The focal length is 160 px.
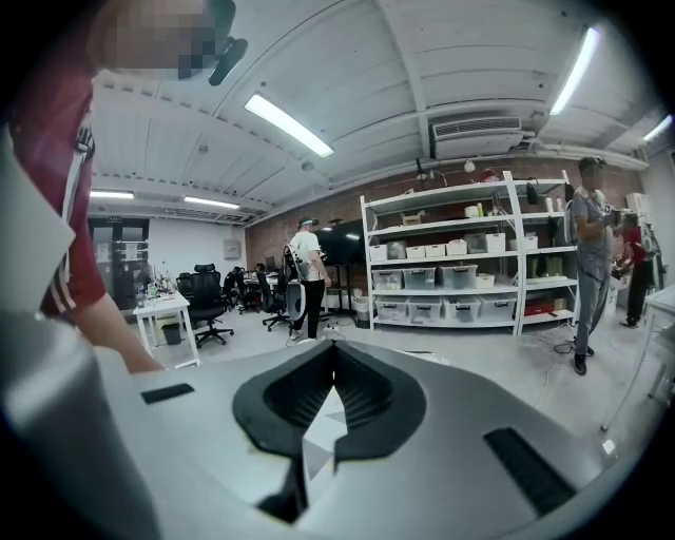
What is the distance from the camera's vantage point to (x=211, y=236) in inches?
170.07

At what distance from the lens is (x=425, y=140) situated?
1786mm

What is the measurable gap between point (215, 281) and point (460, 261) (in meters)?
3.714

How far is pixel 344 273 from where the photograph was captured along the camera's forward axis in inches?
120.78

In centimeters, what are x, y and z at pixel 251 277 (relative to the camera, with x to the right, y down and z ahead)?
(-235.1, 37.8, 406.8)

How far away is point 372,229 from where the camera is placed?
99.79 inches

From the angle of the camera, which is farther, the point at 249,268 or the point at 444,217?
the point at 249,268

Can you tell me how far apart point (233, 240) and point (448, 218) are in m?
5.974

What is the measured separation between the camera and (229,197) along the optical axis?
3.251 meters

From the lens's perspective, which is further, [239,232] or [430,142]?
[239,232]

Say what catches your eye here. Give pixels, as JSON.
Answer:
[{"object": "tablecloth", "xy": [314, 438]}]

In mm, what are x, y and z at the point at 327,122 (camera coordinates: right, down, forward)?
(-128, -1861, 1695)

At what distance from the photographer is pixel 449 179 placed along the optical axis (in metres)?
2.091

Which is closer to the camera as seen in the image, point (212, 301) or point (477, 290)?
point (477, 290)

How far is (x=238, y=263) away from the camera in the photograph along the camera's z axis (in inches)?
199.34

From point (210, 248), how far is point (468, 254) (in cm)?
623.4

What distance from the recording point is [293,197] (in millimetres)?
3960

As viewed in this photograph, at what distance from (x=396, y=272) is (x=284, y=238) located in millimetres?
3101
